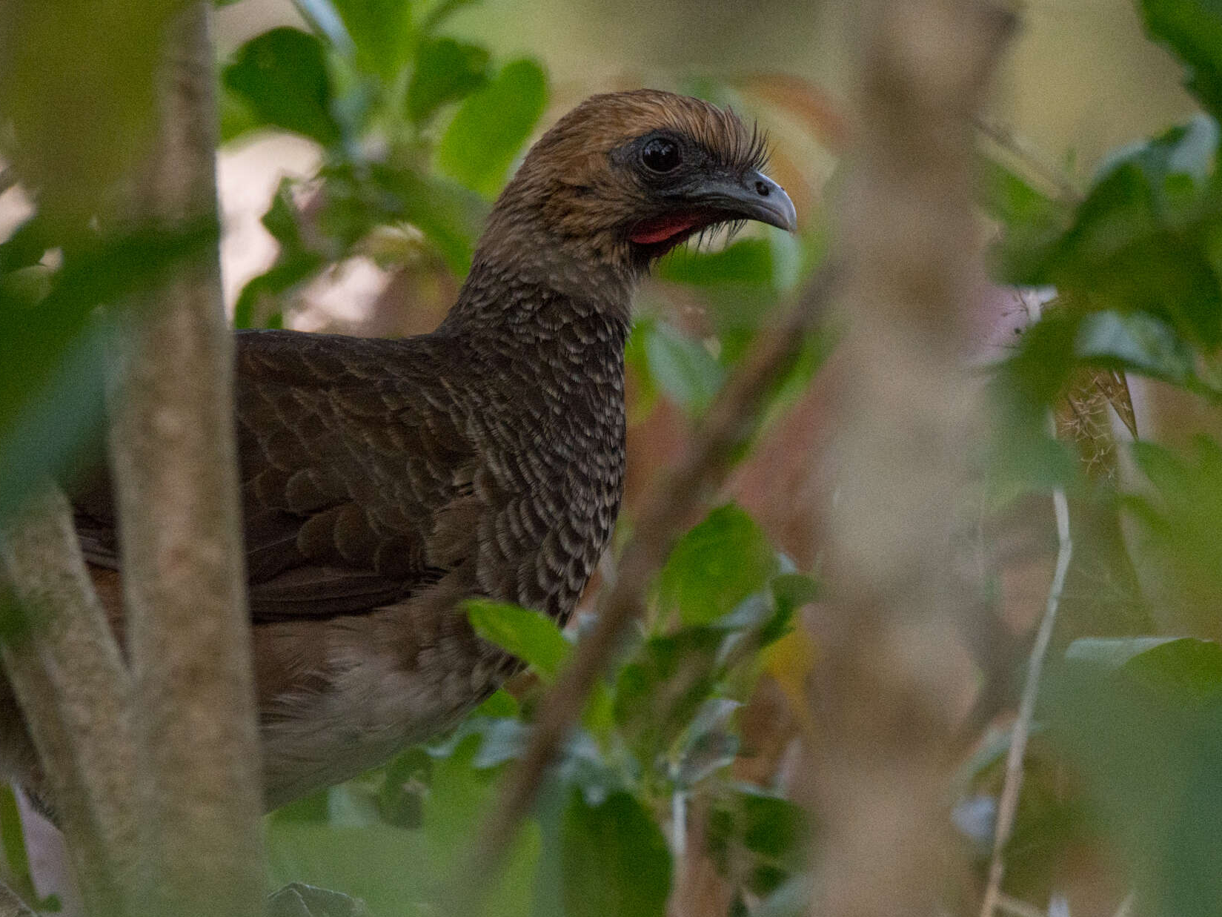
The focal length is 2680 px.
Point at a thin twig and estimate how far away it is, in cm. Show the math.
Pixel: (636, 577)
Edges: (454, 909), (823, 267)
Span in pixels = √((823 − 454)² + (909 − 267)²) = 740 px
Actual span ≈ 15.8 cm
Depth = focal length × actual span / span in pixels = 2680 × 15.8 / 740 = 57.2 cm
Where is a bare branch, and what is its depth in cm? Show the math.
Pixel: (72, 695)
Edges: (32, 504), (118, 914)
Span in pixels = √((118 − 32)² + (914 − 504)²) = 419 px
Actual span ≈ 10.8 cm
Depth = focal length × actual span / span in pixels = 2680 × 10.8 / 419 = 69.1 cm
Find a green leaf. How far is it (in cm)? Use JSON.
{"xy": [14, 395], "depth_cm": 55.1}
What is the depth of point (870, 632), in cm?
54.3
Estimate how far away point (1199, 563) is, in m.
0.627
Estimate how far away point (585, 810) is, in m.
0.911
